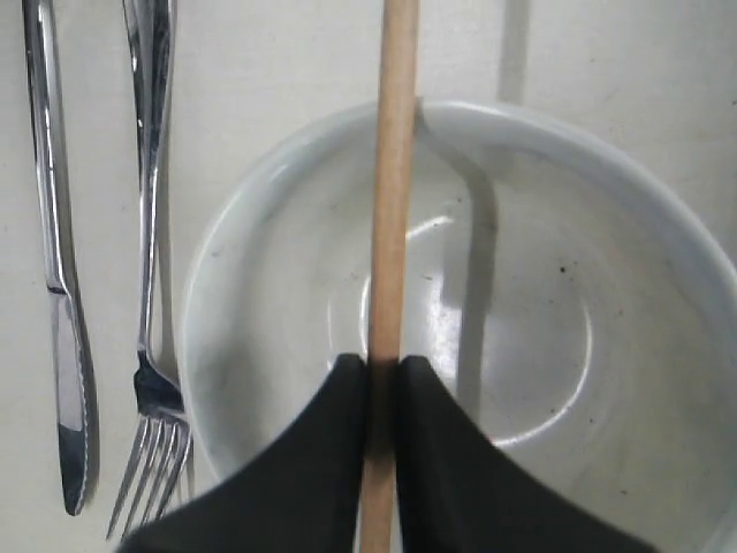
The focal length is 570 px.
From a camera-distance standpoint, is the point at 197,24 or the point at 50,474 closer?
the point at 197,24

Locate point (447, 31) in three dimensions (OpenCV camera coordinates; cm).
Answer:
(2.2, -6.2, 15.9)

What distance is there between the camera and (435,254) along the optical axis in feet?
0.550

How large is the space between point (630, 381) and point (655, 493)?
3.0 cm

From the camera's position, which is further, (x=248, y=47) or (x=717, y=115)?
(x=248, y=47)

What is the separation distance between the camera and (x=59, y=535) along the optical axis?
267 millimetres

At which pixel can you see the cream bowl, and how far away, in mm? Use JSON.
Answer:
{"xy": [553, 300], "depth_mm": 159}

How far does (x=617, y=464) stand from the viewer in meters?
0.149

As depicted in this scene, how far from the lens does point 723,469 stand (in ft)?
0.371

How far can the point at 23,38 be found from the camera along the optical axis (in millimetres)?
213

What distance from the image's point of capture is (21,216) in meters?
0.232

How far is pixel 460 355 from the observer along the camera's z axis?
0.564 feet

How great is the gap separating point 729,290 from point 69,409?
0.244 metres

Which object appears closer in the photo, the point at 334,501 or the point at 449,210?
the point at 334,501

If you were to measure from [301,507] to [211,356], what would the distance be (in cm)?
9.3

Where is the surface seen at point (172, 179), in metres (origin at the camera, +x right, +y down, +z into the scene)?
(-0.069, -0.027, 0.202)

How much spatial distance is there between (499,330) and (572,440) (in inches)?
1.49

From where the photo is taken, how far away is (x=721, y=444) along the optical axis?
0.374ft
